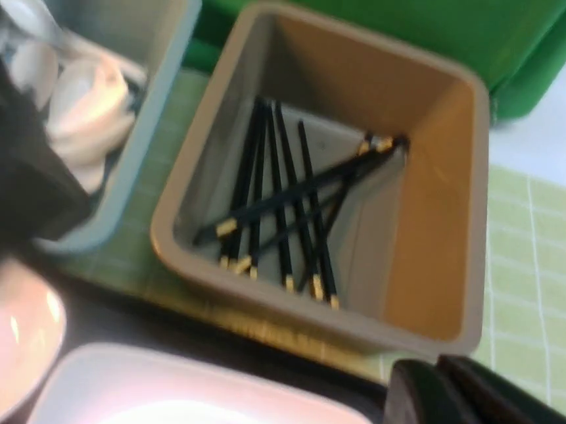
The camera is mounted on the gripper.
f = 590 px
<question>Width of the brown bin please.
[a] 4.4 inches
[b] 39.5 inches
[c] 9.1 inches
[d] 19.0 inches</question>
<answer>[c]</answer>
